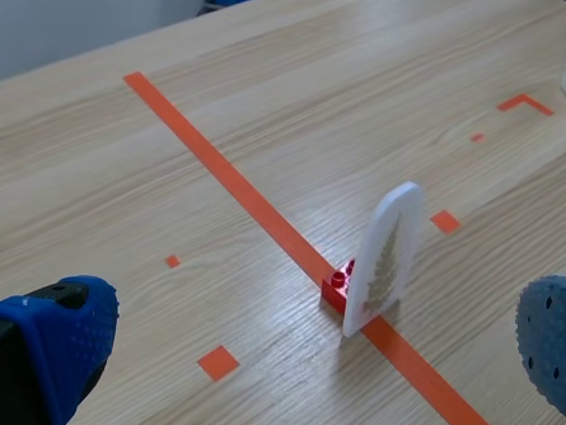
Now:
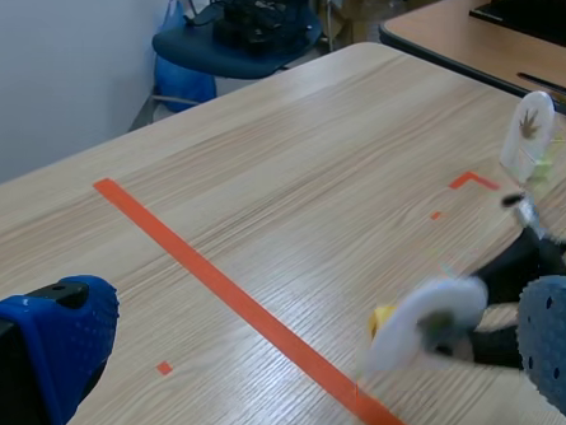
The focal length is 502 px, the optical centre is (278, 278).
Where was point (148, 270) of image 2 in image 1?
[168, 166]
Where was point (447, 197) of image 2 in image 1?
[493, 119]
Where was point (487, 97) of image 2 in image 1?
[561, 14]
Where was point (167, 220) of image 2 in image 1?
[193, 119]
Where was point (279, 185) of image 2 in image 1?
[314, 92]
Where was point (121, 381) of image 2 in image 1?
[129, 269]
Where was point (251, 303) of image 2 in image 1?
[267, 208]
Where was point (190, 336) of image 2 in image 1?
[201, 234]
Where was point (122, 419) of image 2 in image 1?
[126, 305]
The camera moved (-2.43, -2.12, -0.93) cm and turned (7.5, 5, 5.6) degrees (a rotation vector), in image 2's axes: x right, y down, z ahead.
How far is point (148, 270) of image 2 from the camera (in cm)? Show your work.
In image 1: (168, 166)
Lens distortion: small
Corrected for the turn = (168, 166) rotated by (-7.5, -5, -5.6) degrees = (116, 245)
Parallax in x = 116 - 148 = -32 px
Pixels from centre = 116 - 278 = -162 px
Depth = (focal length * move right - pixels from centre * move ahead) / parallax = (502 * (-2.43) - (-162) * (-0.93)) / (-32) = (-1219.86 - 150.66) / (-32) = -1370.52 / (-32) = 42.8 cm
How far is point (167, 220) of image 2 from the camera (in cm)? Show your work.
In image 1: (193, 119)
Lens distortion: small
Corrected for the turn = (193, 119) rotated by (-7.5, -5, -5.6) degrees = (139, 197)
Parallax in x = 139 - 167 = -28 px
Pixels from centre = 139 - 278 = -139 px
Depth = (focal length * move right - pixels from centre * move ahead) / parallax = (502 * (-2.43) - (-139) * (-0.93)) / (-28) = (-1219.86 - 129.27) / (-28) = -1349.13 / (-28) = 48.2 cm
